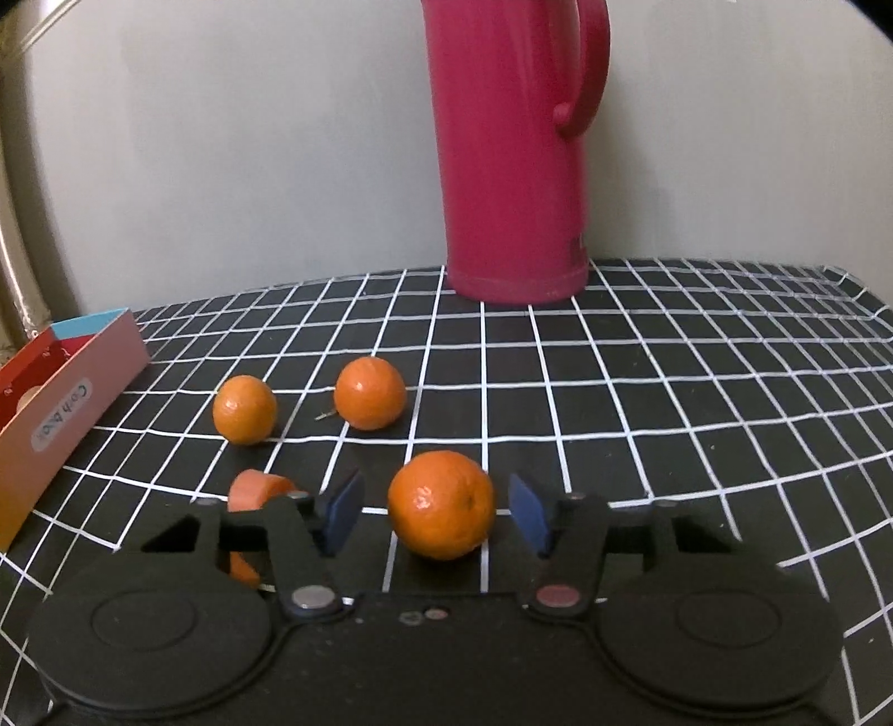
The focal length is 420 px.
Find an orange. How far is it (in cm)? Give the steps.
Pixel: (441, 505)
Edges: (388, 509), (494, 501)
Size in the image = sqrt((494 - 388)**2 + (509 - 501)**2) = 106 px
Real size ~ 3.9 cm
Distance = focal length * real size / size in the image = 420 * 3.9 / 106 = 15.5 cm
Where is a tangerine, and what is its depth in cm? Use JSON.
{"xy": [243, 412], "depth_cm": 20.7}
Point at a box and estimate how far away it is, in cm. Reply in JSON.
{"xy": [82, 361], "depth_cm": 23.8}
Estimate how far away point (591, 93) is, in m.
0.22
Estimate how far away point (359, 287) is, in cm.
39.9
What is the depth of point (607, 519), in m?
0.08
